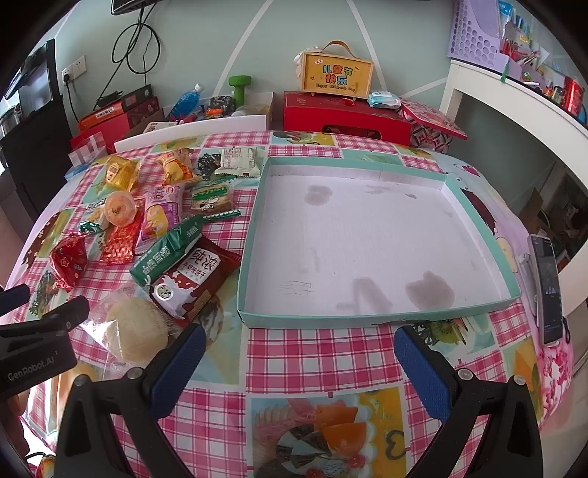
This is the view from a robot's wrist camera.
(1) Identify the one closer to the camera: point [157, 271] or point [372, 401].
Solution: Point [372, 401] is the nearer one.
(2) What's the additional depth of point [387, 271] compared with point [224, 420]?
Solution: Point [387, 271] is farther by 83 mm.
(3) distance from camera to point [191, 139]?
Solution: The depth is 372 mm.
(4) How far are point [191, 139] and point [387, 271] from each other?
Solution: Looks like 426 mm.
